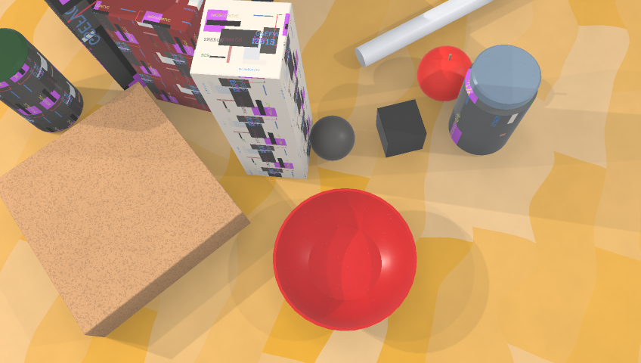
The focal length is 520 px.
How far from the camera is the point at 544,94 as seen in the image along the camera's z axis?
60.3cm

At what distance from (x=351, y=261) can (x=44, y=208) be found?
0.33 metres

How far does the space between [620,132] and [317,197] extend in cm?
34.9

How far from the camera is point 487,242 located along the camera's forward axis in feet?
1.80

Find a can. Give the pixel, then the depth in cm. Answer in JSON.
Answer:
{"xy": [35, 85], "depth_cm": 54.9}

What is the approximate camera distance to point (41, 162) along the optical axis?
567 mm

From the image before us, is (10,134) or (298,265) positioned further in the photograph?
(10,134)

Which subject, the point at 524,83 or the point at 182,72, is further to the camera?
the point at 182,72

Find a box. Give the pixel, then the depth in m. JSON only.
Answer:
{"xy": [157, 43], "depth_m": 0.499}

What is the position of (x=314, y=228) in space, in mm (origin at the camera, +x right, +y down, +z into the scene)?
(-6, 50, 556)

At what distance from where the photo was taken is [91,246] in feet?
1.74

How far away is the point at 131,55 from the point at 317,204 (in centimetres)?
24.8

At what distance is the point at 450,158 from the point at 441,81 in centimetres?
8.7

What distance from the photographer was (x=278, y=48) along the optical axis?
1.282 ft

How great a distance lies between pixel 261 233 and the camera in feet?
1.87

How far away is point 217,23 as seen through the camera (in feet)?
1.32

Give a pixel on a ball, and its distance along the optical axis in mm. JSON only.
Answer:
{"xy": [332, 138], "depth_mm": 550}

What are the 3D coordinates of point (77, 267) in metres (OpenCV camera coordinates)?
(-0.245, 0.086, 0.525)

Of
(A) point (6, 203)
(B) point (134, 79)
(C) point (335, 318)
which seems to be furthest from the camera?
(B) point (134, 79)

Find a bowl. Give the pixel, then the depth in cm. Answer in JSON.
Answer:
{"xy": [345, 259], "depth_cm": 55.0}

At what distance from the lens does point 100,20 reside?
488 mm
